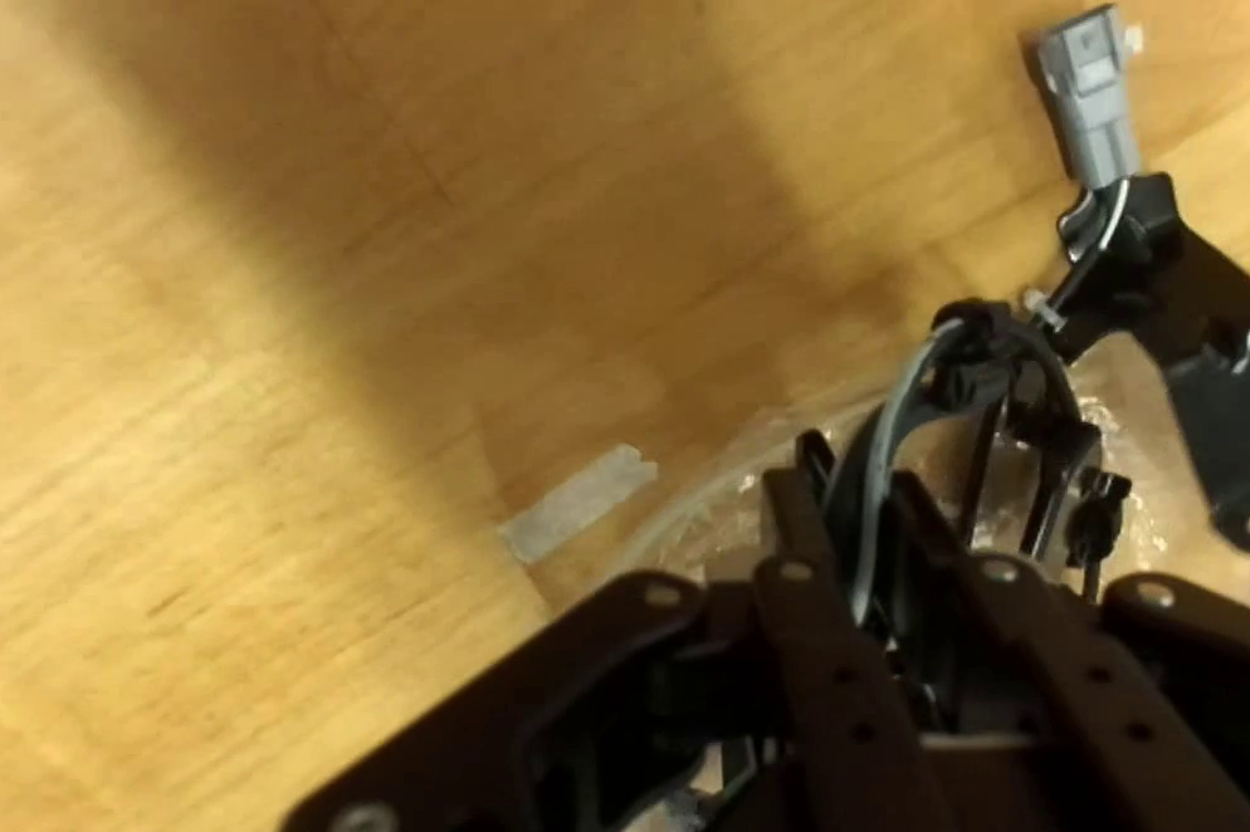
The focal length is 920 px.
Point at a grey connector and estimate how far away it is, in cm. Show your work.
Location: (1079, 48)
Edges: (1054, 110), (1126, 90)
Apparent size = √((1126 − 1054)² + (110 − 90)²) = 75 px
Physical size ≈ 1.6 cm
Depth = focal length × physical size / apparent size = 920 × 1.6 / 75 = 19.6 cm
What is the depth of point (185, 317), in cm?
19.7
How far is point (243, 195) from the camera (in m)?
0.191
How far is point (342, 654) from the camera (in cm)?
23.0
